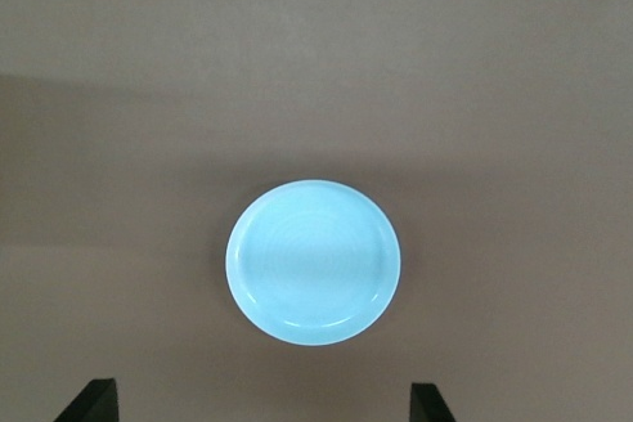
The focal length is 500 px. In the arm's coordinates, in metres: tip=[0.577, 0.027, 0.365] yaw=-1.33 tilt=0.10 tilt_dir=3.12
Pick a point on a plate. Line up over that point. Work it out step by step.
Plate: pixel (314, 256)
Spot straight below the gripper: (297, 197)
Error right in the picture ~ 0.018 m
Error up in the picture ~ -0.065 m
Picture right, in the arm's axes = (cos(yaw), sin(yaw)) = (cos(-1.33), sin(-1.33)) = (0.238, -0.971)
Picture up, in the arm's axes = (-sin(yaw), cos(yaw)) = (0.971, 0.238)
Move = error right * picture right + error up * picture up = 0.018 * (0.238, -0.971) + (-0.065) * (0.971, 0.238) = (-0.059, -0.033) m
Target = tip + move = (0.577, 0.027) + (-0.059, -0.033) = (0.518, -0.006) m
Distance to move = sqrt((-0.059)**2 + (-0.033)**2) = 0.068 m
Lined up already (within 0.02 m)? 0.068 >= 0.02, so no
